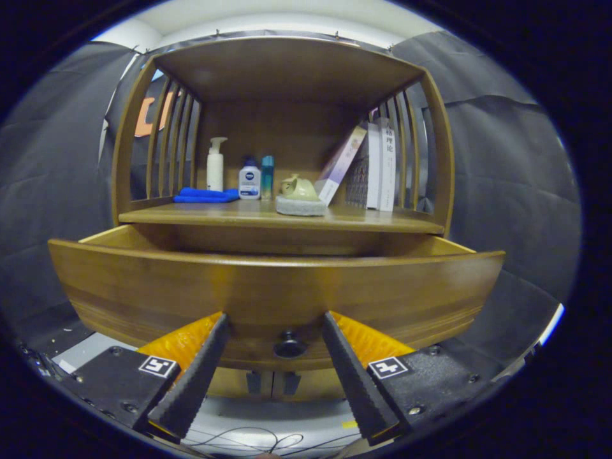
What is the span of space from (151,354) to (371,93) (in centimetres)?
65.8

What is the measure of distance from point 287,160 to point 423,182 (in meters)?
0.712

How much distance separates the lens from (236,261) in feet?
0.399

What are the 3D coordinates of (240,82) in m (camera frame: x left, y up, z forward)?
(0.146, 0.429, 0.363)

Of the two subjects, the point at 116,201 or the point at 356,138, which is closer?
the point at 116,201

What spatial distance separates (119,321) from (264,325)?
0.157m

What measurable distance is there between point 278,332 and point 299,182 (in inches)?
9.34

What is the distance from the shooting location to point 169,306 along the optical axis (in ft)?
0.401

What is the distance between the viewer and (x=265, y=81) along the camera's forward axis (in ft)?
1.228

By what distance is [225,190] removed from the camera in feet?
1.788

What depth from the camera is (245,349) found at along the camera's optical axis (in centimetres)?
14.4

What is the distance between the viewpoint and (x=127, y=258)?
106mm

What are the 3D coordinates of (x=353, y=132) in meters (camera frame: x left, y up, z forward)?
(-0.120, 0.259, 0.425)

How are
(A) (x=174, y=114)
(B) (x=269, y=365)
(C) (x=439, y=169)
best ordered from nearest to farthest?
(B) (x=269, y=365), (C) (x=439, y=169), (A) (x=174, y=114)

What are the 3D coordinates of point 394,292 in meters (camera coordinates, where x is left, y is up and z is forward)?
(-0.073, -0.058, 0.148)

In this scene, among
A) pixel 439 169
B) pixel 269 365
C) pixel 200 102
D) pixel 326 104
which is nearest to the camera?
pixel 269 365

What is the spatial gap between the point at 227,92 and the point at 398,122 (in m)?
0.456

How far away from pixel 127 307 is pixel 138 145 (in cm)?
101.3

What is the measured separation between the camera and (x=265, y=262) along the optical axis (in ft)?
0.408

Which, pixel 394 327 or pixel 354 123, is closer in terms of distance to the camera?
pixel 394 327

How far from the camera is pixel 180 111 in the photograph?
349 mm

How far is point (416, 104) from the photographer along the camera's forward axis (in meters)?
0.747
